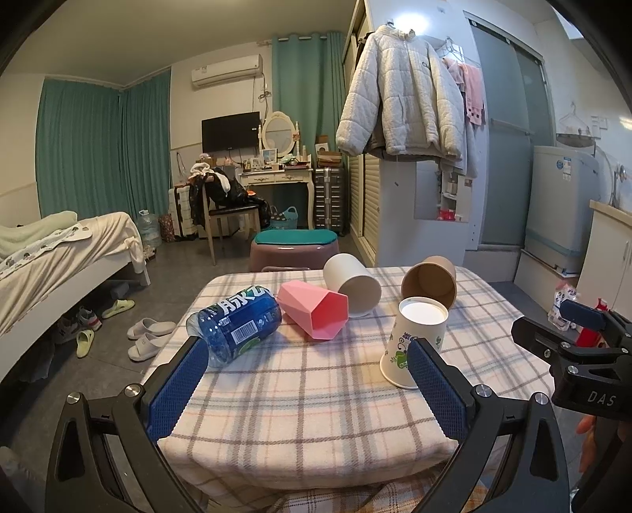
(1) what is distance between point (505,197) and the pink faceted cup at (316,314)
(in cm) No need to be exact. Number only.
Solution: 172
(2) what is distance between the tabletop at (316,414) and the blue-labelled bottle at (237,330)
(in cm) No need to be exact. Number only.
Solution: 13
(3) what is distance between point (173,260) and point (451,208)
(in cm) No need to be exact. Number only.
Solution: 229
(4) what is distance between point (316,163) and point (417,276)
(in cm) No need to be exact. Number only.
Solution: 242
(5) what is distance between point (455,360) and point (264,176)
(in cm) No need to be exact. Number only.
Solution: 239
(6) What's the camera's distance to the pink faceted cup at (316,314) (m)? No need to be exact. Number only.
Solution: 0.29
